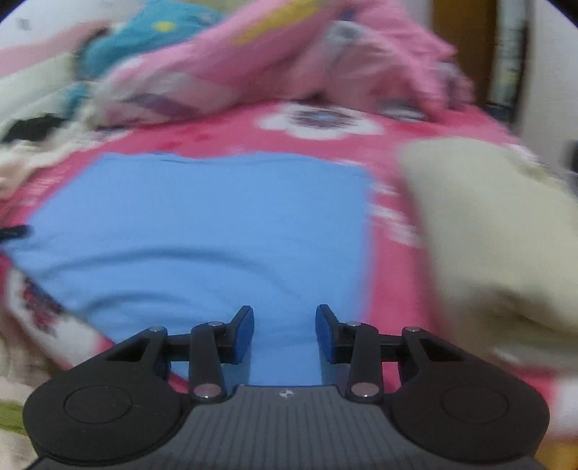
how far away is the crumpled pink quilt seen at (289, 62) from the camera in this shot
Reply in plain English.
Judging by eye, the crumpled pink quilt seen at (289, 62) is 539 millimetres from the camera.

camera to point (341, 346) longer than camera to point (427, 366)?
yes

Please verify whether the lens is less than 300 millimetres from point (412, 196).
yes

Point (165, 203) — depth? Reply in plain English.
The distance between the lens and point (165, 203) is 272 millimetres.

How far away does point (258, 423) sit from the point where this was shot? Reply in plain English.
The z-distance from the camera to point (258, 423) is 48 millimetres.

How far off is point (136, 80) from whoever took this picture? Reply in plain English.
The distance between the lens and point (136, 80) is 483 millimetres.

